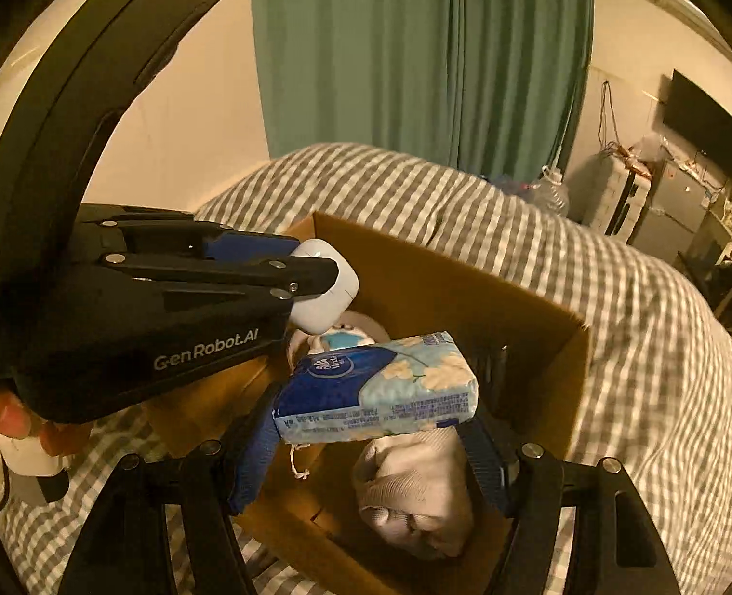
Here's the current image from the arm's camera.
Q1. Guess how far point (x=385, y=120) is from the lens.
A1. 126.2 centimeters

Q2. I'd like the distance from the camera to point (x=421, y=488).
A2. 13.9 centimeters

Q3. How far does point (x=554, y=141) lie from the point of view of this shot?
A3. 153.5 centimeters

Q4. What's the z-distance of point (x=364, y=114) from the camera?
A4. 111.4 centimeters

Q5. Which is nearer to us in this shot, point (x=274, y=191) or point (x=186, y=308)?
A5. point (x=186, y=308)

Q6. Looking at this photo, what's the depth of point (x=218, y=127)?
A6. 59.0 centimeters

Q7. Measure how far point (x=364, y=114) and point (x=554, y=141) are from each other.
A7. 139.4 centimeters

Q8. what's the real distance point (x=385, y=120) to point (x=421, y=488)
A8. 148.3 centimeters

